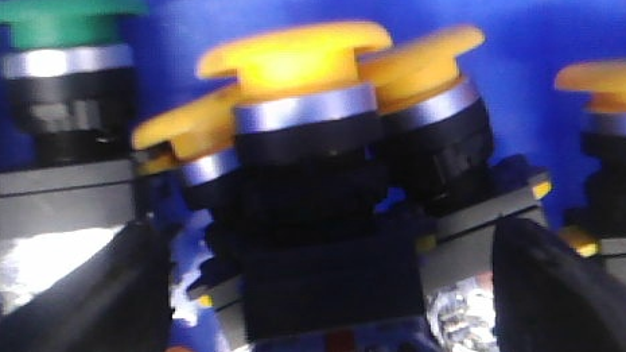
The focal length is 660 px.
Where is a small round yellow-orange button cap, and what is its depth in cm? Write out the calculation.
Location: (304, 60)
Endpoints: (200, 77), (387, 46)
Span in the image = √((387 - 200)² + (77 - 46)²) = 190 px
Physical span ≈ 3.7 cm
Depth = focal length × physical span / span in the image = 660 × 3.7 / 190 = 12.9 cm
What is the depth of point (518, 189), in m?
0.14
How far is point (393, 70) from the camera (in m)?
0.14
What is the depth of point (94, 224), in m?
0.15
